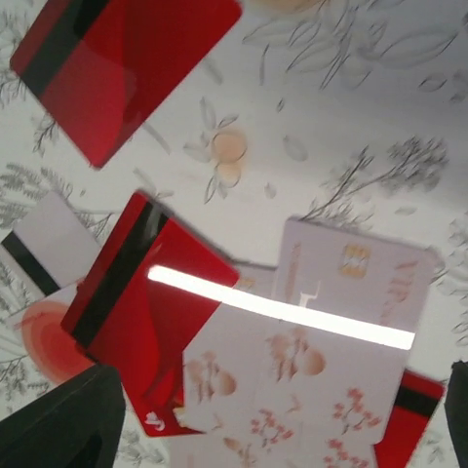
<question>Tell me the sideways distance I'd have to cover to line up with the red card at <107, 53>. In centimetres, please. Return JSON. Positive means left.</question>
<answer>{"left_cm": 6.7}</answer>
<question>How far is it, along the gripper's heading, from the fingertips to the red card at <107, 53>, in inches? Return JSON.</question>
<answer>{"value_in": 3.5}</answer>
